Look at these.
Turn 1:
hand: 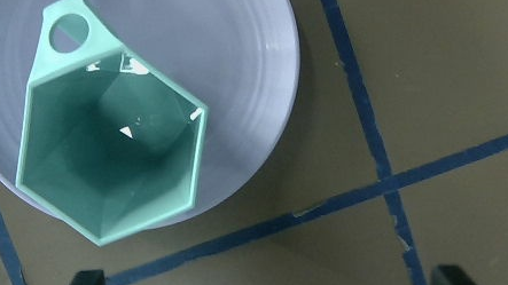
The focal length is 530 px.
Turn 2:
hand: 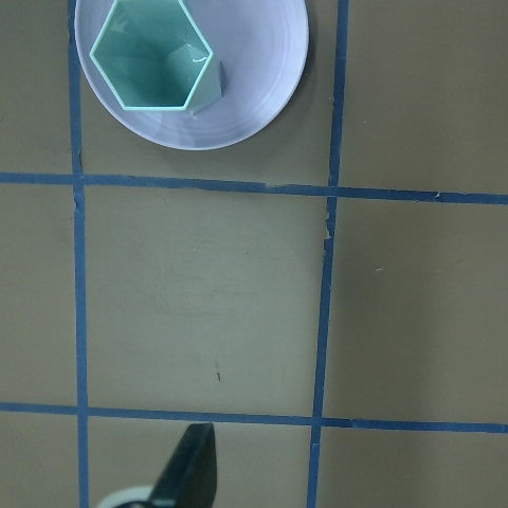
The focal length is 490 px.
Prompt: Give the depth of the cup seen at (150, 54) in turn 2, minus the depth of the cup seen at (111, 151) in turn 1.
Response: 0.093 meters

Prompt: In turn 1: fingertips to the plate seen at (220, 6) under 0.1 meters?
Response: no

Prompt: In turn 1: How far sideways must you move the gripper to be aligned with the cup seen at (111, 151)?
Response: left by 0.082 meters

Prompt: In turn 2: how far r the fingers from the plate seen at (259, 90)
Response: 0.365 meters

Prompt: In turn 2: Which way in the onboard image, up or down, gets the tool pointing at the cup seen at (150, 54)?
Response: up

